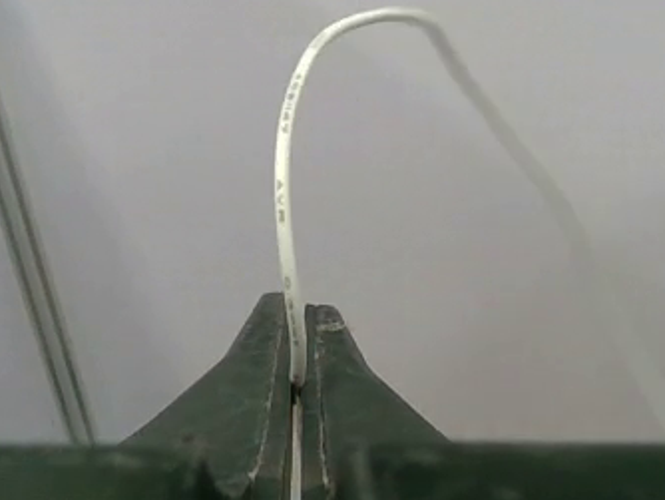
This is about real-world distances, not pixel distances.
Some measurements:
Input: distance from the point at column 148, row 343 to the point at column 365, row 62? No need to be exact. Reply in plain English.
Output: Straight-line distance, the point at column 148, row 343 to the point at column 365, row 62: 45 cm.
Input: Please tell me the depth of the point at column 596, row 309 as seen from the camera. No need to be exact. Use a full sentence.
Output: The camera sees the point at column 596, row 309 at a depth of 66 cm.
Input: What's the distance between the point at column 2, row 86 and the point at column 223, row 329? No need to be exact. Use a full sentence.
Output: The actual distance between the point at column 2, row 86 and the point at column 223, row 329 is close to 36 cm.
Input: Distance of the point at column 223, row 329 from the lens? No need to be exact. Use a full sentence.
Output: Measured from the camera, the point at column 223, row 329 is 85 cm away.
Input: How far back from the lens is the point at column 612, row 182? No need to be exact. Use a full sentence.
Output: The point at column 612, row 182 lies at roughly 61 cm from the camera.
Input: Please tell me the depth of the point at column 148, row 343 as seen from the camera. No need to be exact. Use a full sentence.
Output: The point at column 148, row 343 appears at a camera distance of 91 cm.
